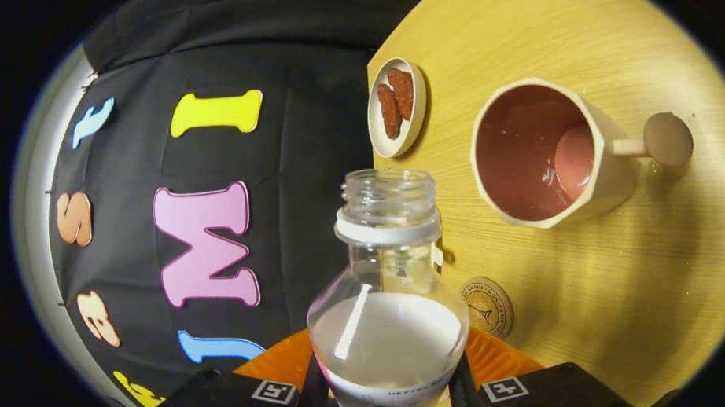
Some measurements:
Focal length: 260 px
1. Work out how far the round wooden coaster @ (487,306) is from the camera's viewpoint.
0.275 meters
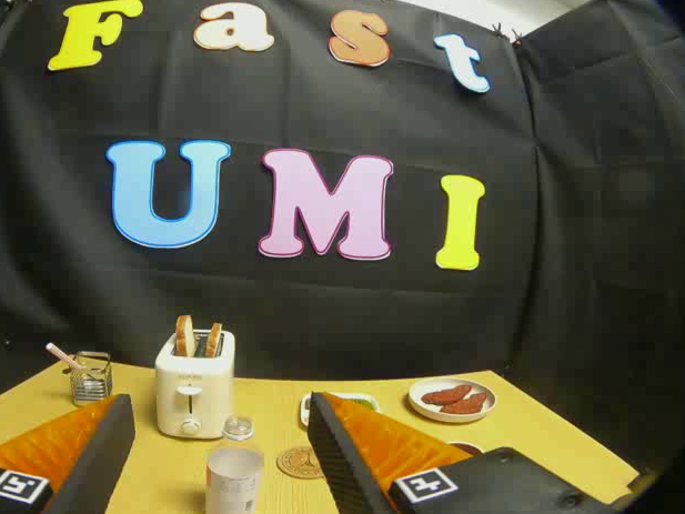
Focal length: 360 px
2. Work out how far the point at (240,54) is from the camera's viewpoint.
0.847 meters
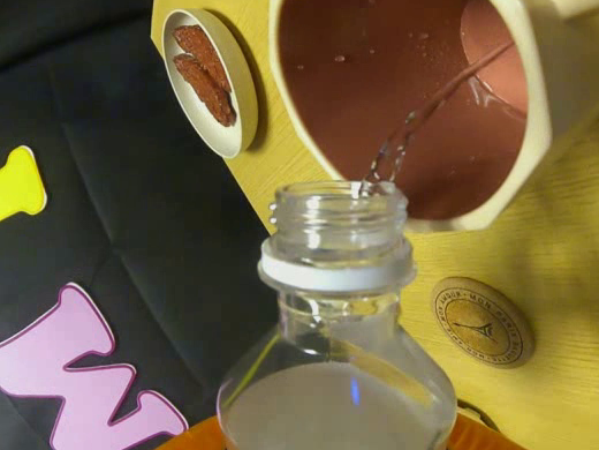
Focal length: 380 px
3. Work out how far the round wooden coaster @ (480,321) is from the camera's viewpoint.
0.280 meters
